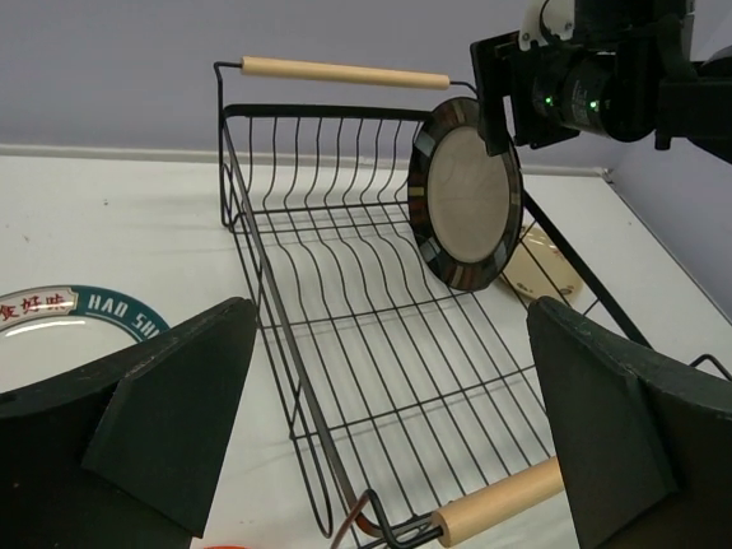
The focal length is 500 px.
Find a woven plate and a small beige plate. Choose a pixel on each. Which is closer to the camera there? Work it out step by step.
Woven plate: pixel (465, 204), depth: about 57.3 cm
Small beige plate: pixel (536, 259), depth: about 72.7 cm
Depths: 57.3 < 72.7
Answer: woven plate
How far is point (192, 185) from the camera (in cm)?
62.6
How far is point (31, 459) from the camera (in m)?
0.06
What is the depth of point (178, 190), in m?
0.61
